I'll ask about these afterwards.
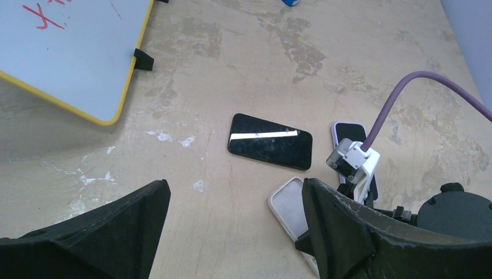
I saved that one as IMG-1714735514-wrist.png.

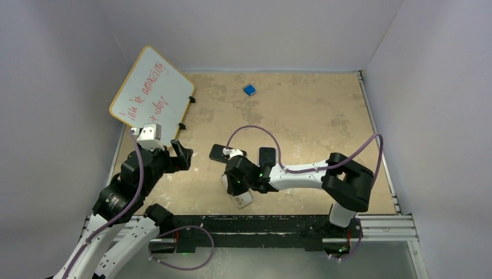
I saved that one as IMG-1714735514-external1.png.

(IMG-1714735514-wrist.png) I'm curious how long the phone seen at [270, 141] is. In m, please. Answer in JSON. {"value_m": 0.148}
